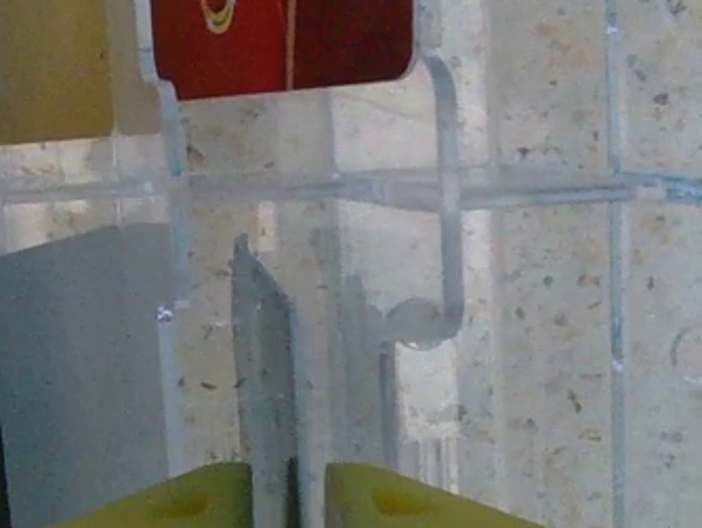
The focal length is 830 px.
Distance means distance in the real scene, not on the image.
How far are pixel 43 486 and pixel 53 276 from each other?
3.0 centimetres

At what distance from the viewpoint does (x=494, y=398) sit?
6.38 inches

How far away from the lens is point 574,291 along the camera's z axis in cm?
16.2

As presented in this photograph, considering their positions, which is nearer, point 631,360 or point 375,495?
point 375,495

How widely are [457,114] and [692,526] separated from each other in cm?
9.6

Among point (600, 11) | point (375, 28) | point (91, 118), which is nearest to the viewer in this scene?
point (375, 28)

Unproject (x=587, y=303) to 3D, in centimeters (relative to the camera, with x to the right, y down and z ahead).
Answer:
(4.5, 0.7, 16.3)

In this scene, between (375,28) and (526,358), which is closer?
(375,28)

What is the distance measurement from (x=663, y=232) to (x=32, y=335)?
0.12m

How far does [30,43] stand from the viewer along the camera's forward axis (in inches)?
4.35

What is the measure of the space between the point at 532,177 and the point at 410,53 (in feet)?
0.28

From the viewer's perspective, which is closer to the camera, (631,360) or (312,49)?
(312,49)

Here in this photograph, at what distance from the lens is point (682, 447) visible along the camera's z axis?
17.2 centimetres

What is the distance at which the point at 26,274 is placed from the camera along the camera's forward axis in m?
0.11

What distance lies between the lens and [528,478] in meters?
0.17

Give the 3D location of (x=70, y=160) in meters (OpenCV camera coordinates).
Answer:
(-0.047, -0.017, 0.135)

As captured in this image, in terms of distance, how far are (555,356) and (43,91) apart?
0.11m

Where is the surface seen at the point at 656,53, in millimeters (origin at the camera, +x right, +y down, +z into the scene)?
(57, -40, 157)

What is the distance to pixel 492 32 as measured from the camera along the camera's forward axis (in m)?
0.15

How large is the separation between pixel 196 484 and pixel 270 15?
0.05 m

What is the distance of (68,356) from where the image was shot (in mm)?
123

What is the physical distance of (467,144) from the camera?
0.503 feet

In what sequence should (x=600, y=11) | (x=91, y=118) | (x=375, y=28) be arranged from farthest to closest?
(x=600, y=11) > (x=91, y=118) > (x=375, y=28)
